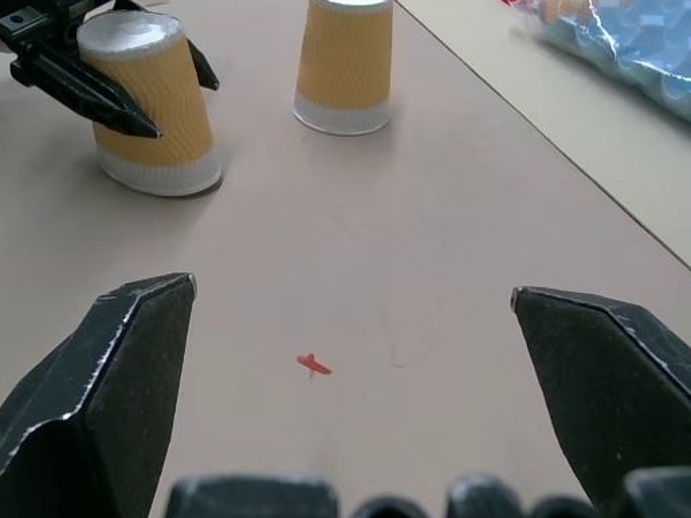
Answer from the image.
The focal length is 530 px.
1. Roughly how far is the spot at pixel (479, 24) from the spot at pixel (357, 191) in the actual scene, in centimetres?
Estimated: 30.7 cm.
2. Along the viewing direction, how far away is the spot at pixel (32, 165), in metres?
It's 0.319 m away.
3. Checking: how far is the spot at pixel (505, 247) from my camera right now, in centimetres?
That's 30.5 cm.
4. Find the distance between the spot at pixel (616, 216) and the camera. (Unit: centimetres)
About 33.5 cm from the camera.
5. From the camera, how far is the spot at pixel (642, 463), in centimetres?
Its depth is about 7.0 cm.
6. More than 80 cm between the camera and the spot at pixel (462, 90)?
No
